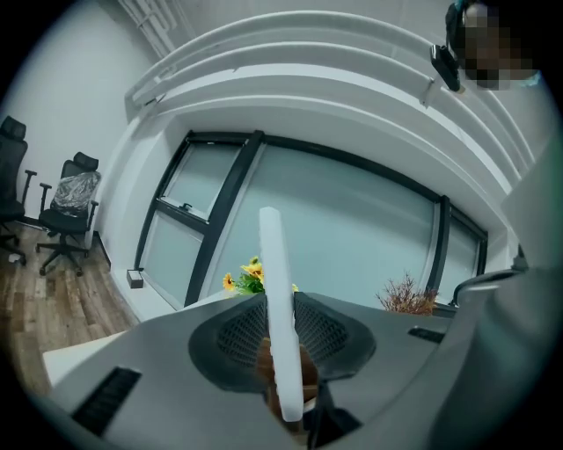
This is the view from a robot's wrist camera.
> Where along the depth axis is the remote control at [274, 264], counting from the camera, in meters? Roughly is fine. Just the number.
0.11
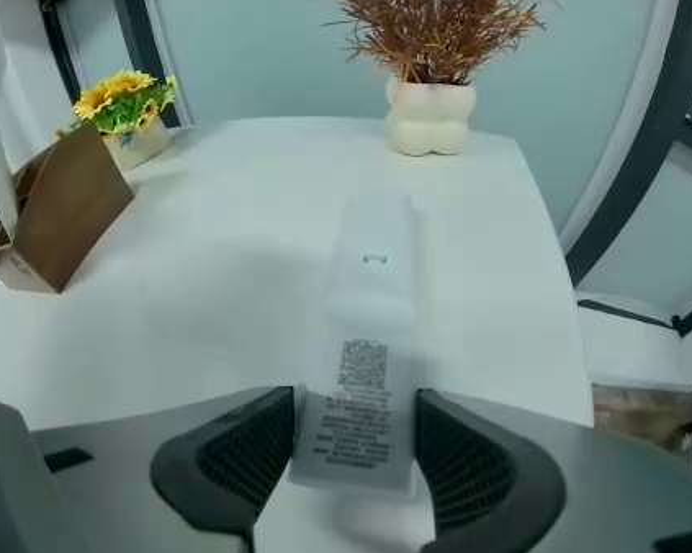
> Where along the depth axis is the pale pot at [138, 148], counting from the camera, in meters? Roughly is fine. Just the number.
0.33
